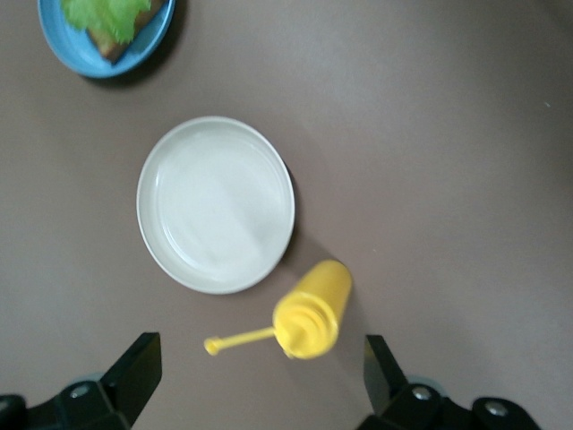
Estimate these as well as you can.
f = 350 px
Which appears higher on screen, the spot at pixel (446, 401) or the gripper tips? The gripper tips are higher in the photo.
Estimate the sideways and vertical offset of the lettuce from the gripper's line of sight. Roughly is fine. Aligning the claw with the lettuce in the tool frame takes 19 cm left and 26 cm up.
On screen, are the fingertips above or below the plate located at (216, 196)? The fingertips appear below the plate located at (216, 196) in the picture.
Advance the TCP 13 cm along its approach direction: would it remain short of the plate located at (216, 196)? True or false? true
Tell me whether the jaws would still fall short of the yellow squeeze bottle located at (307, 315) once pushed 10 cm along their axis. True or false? false
